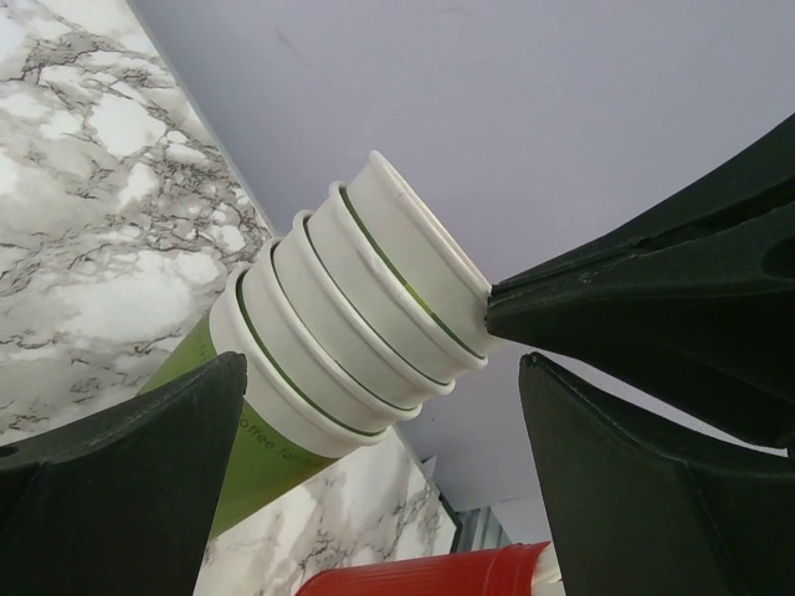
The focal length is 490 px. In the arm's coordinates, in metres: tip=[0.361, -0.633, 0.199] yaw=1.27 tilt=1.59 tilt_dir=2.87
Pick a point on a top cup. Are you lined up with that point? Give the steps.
Top cup: at (401, 229)
Where the gripper would land, going straight down: (380, 365)
Offset right in the image ≈ -0.023 m (measured parallel to the ground, though from here the point appears right of the landing spot)
Offset up in the image ≈ 0.026 m
Image right, in the arm's axes = (cos(yaw), sin(yaw)) = (cos(1.27), sin(1.27)) = (0.296, 0.955)
Image up, in the arm's axes = (-sin(yaw), cos(yaw)) = (-0.955, 0.296)
Move = offset right × image right + offset up × image up = -0.023 × (0.296, 0.955) + 0.026 × (-0.955, 0.296) = (-0.032, -0.014) m
Target = tip + move = (0.361, -0.633) + (-0.032, -0.014) = (0.329, -0.647) m
Distance to move = √((-0.032)² + (-0.014)²) = 0.035 m
Lined up (within 0.02 m)? 0.035 ≥ 0.02, so no
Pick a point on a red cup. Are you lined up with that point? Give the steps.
Red cup: at (501, 571)
Where the gripper would land, going straight down: (380, 365)
Offset right in the image ≈ 0.144 m
Offset up in the image ≈ -0.025 m
Image right, in the arm's axes = (cos(yaw), sin(yaw)) = (cos(1.27), sin(1.27)) = (0.296, 0.955)
Image up, in the arm's axes = (-sin(yaw), cos(yaw)) = (-0.955, 0.296)
Move = offset right × image right + offset up × image up = 0.144 × (0.296, 0.955) + (-0.025) × (-0.955, 0.296) = (0.066, 0.130) m
Target = tip + move = (0.361, -0.633) + (0.066, 0.130) = (0.427, -0.503) m
Distance to move = √(0.066² + 0.130²) = 0.146 m
Lined up (within 0.02 m)? 0.146 ≥ 0.02, so no
